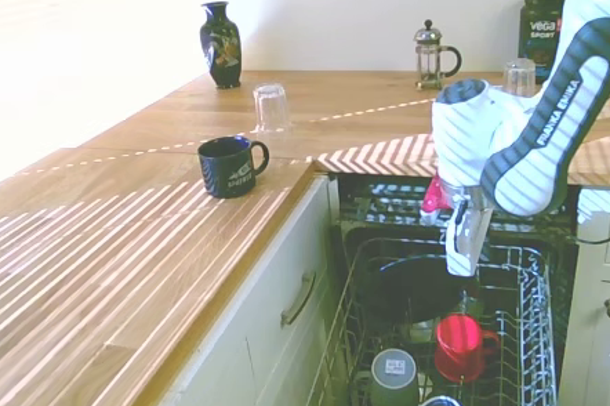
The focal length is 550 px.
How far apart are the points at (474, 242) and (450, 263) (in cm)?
4.5
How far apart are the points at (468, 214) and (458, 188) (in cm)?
4.5
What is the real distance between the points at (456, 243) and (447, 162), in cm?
11.2
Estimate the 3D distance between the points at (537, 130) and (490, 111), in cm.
11.5
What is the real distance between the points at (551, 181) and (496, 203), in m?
0.071
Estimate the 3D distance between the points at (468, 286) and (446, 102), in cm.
31.3
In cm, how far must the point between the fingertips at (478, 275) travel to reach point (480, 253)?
4.2
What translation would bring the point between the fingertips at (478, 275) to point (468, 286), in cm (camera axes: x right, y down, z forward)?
-2.8, 0.5, -5.2
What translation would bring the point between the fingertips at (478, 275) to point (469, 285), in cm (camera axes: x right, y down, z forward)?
-2.6, 0.1, -5.6
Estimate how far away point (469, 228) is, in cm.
76.1
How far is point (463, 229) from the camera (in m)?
0.761
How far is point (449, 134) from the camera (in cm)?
73.1
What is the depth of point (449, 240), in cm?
76.4
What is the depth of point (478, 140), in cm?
72.8
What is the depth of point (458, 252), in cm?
76.3
